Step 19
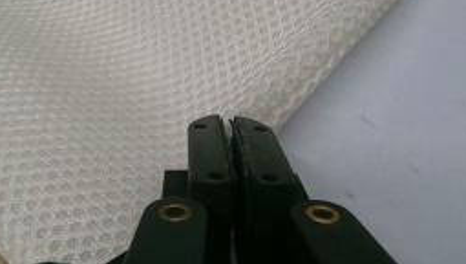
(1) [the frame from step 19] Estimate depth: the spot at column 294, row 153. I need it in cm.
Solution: 12.3 centimeters
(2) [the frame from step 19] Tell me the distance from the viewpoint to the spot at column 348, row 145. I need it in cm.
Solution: 12.6 centimeters
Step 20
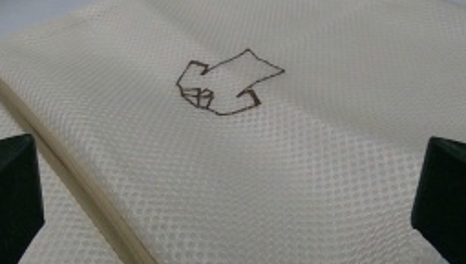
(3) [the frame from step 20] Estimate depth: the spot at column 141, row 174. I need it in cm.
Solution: 19.1 centimeters
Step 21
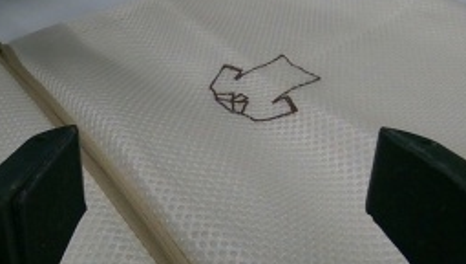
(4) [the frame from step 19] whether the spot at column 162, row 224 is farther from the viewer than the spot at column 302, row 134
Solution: no
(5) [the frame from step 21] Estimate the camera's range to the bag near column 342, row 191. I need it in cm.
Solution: 19.2 centimeters
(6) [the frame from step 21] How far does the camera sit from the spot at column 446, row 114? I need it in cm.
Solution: 23.6 centimeters
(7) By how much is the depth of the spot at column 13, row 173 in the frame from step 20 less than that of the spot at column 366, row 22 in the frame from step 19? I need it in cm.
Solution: 5.9 centimeters
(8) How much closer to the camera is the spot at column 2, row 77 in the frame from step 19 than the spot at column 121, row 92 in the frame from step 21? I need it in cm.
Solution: 11.6 centimeters
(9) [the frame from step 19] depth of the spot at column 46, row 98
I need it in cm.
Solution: 11.4 centimeters
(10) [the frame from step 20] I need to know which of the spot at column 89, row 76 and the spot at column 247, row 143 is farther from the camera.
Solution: the spot at column 89, row 76
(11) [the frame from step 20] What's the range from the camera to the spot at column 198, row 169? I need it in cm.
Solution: 19.7 centimeters
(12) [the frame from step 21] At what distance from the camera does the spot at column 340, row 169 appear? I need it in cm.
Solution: 20.2 centimeters
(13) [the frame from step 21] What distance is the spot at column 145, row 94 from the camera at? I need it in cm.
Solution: 23.6 centimeters
